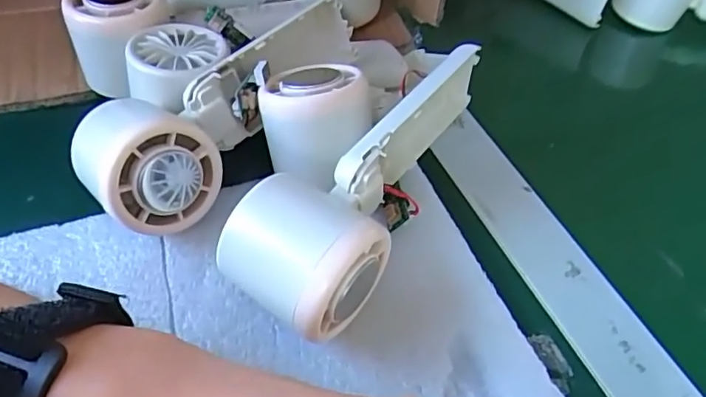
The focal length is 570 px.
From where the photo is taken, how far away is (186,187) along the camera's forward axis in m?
0.300

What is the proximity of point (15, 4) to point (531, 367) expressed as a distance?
1.364 ft

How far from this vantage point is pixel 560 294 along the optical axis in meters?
0.289

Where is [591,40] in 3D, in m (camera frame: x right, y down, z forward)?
(0.200, -0.132, 0.478)

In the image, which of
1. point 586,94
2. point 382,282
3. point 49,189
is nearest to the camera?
point 382,282

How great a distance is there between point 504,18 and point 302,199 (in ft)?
1.145

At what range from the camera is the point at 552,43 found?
49.7cm

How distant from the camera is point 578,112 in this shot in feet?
1.580

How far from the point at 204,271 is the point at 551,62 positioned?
0.364 m

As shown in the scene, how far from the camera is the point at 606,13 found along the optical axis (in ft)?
1.515

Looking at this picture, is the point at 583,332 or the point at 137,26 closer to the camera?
the point at 583,332

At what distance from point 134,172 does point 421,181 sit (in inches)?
5.62

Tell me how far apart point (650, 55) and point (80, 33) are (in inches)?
17.75

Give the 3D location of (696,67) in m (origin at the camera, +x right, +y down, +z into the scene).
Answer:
(0.299, -0.114, 0.496)

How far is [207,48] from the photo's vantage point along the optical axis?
1.007ft

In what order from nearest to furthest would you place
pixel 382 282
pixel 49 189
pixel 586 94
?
pixel 382 282 → pixel 49 189 → pixel 586 94

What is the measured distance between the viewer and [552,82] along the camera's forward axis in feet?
1.597

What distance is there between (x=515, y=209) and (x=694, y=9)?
0.918 feet

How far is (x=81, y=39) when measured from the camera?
318 millimetres

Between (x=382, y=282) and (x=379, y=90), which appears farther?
(x=379, y=90)

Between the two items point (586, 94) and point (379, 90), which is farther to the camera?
point (586, 94)

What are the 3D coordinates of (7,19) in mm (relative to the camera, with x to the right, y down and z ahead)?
(-241, -124, 396)

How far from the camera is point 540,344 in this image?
0.870 feet
